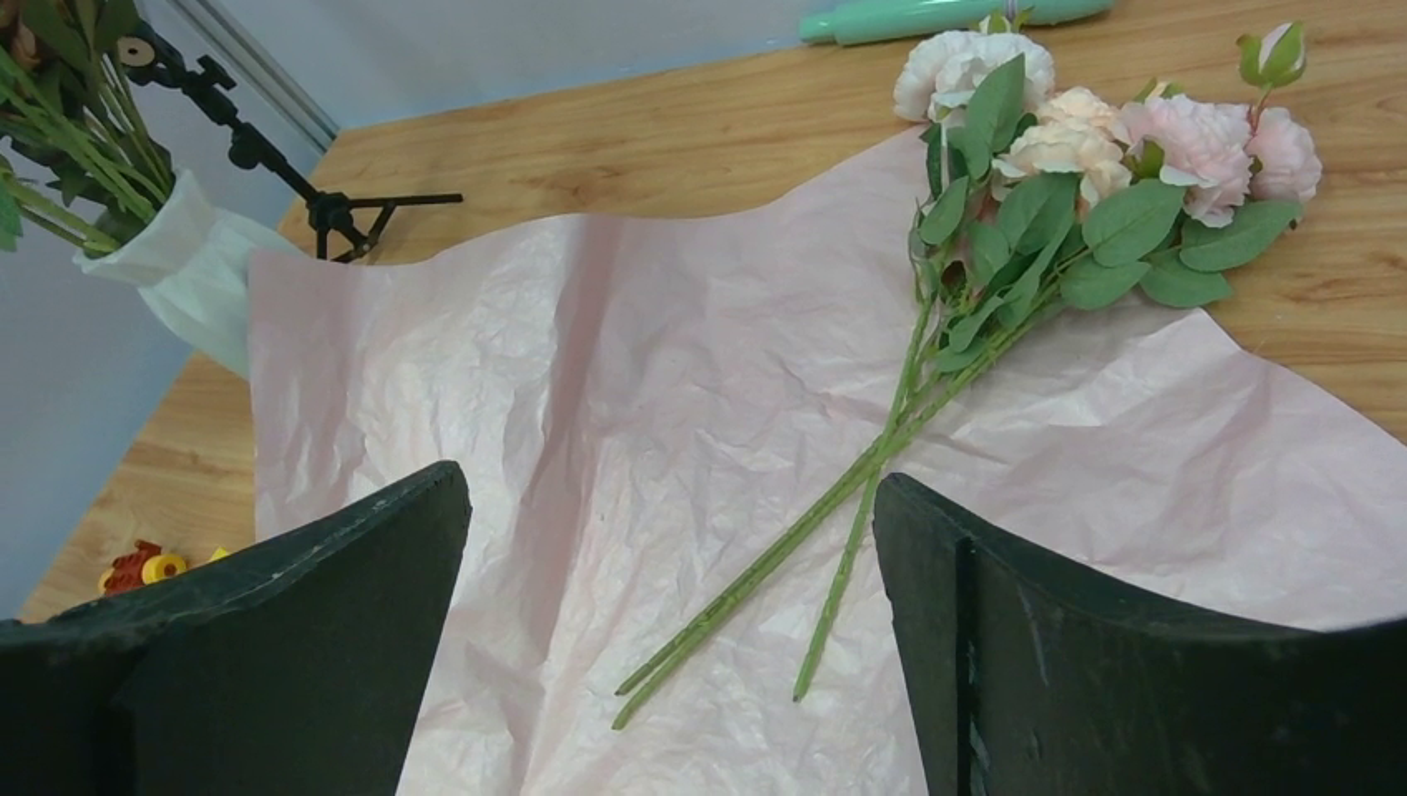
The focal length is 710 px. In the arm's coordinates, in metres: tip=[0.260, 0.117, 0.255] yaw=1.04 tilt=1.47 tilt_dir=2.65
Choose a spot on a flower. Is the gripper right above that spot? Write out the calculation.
Flower: pixel (1281, 141)
Where the gripper would land: (868, 696)
Gap right in the image: about 0.245 m
Gap up in the image: about 0.236 m
Image right, in the arm's axes = (cos(yaw), sin(yaw)) = (cos(1.04), sin(1.04)) = (0.506, 0.862)
Image up, in the arm's axes = (-sin(yaw), cos(yaw)) = (-0.862, 0.506)
Move = gap right * image right + gap up * image up = 0.245 * (0.506, 0.862) + 0.236 * (-0.862, 0.506) = (-0.079, 0.331) m
Target = tip + move = (0.260, 0.117) + (-0.079, 0.331) = (0.181, 0.448) m
Length of the move = sqrt((-0.079)^2 + 0.331^2) = 0.340 m
Lined up (within 0.02 m)? 0.340 >= 0.02, so no
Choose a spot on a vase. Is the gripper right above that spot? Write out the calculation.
Vase: pixel (183, 261)
Where the gripper would land: (868, 696)
Gap right in the image: about -0.281 m
Gap up in the image: about 0.184 m
Image right, in the arm's axes = (cos(yaw), sin(yaw)) = (cos(1.04), sin(1.04)) = (0.506, 0.862)
Image up, in the arm's axes = (-sin(yaw), cos(yaw)) = (-0.862, 0.506)
Move = gap right * image right + gap up * image up = -0.281 * (0.506, 0.862) + 0.184 * (-0.862, 0.506) = (-0.301, -0.149) m
Target = tip + move = (0.260, 0.117) + (-0.301, -0.149) = (-0.041, -0.032) m
Length of the move = sqrt((-0.301)^2 + (-0.149)^2) = 0.336 m
Lined up (within 0.02 m)? 0.336 >= 0.02, so no
